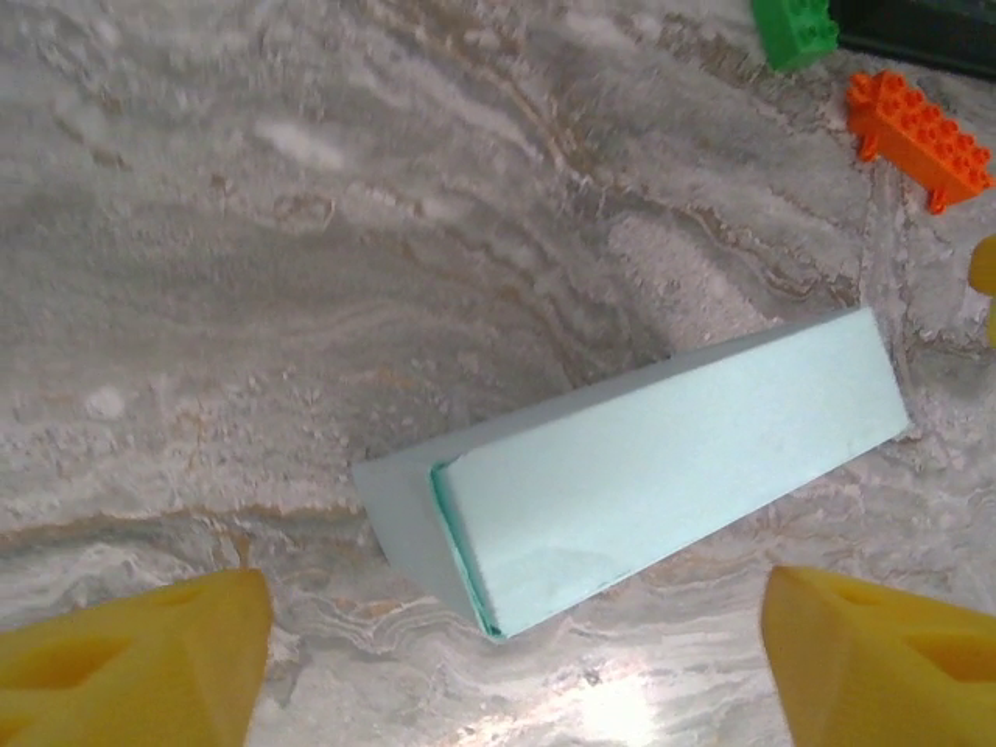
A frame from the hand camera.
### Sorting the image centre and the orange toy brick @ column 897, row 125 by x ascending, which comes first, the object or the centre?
the centre

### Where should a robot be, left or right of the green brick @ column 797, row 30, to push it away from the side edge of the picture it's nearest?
right

